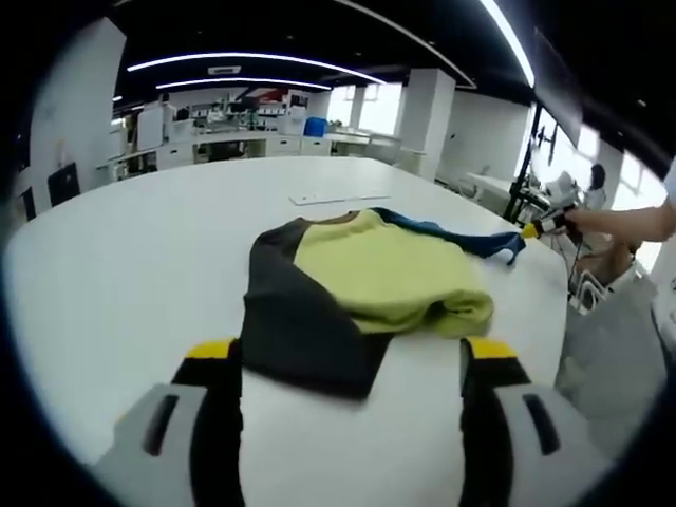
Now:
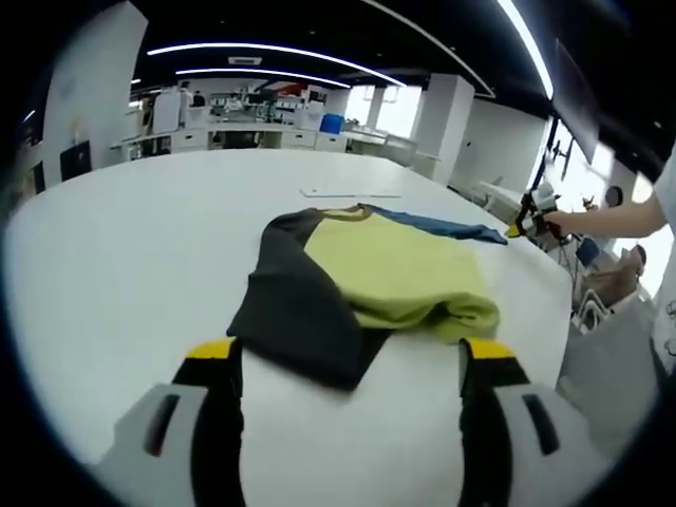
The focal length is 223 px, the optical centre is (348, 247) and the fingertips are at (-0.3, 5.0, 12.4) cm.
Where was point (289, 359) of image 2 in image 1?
[293, 376]
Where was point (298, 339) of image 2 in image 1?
[301, 353]
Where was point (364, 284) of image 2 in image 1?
[360, 291]
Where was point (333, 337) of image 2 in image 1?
[336, 347]
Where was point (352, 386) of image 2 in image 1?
[363, 391]
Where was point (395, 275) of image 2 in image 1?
[390, 278]
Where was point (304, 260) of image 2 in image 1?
[295, 273]
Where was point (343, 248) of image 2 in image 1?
[335, 257]
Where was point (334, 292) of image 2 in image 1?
[329, 302]
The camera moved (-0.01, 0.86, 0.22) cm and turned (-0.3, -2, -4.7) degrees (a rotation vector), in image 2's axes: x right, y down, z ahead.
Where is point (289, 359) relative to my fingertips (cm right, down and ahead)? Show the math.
Same point in image 1: (293, 376)
Lens distortion: noticeable, but triangulation still works here
Without the rotation = (293, 376) rotated by (0.3, 2, 4.7) degrees = (291, 369)
Shift in y = 369 - 359 = 10 px
Pixels from centre = 369 - 247 = 122 px
Depth = (focal length * move down - pixels from centre * move ahead) / shift = (223 * 0.86 - 122 * 0.22) / 10 = (191.78 - 26.84) / 10 = 164.94 / 10 = 16.5 cm
Right of the camera: about -4.9 cm
Down from the camera: about 9.4 cm
From the fingertips = (right, down, depth) - fingertips = (-4.9, 9.4, 16.5) - (-0.3, 5.0, 12.4) = (-4.6, 4.4, 4.1) cm
Between the fingers? no
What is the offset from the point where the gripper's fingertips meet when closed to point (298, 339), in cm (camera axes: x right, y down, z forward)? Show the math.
Same point in image 1: (301, 353)
Lens distortion: small
Without the rotation = (301, 353) rotated by (0.3, 2, 4.7) degrees = (301, 347)
Shift in y = 347 - 339 = 8 px, too small to triangulate
Depth: about 17.0 cm
Right of the camera: about -4.1 cm
Down from the camera: about 7.6 cm
From the fingertips = (right, down, depth) - fingertips = (-4.1, 7.6, 17.0) - (-0.3, 5.0, 12.4) = (-3.8, 2.6, 4.6) cm
Between the fingers? no
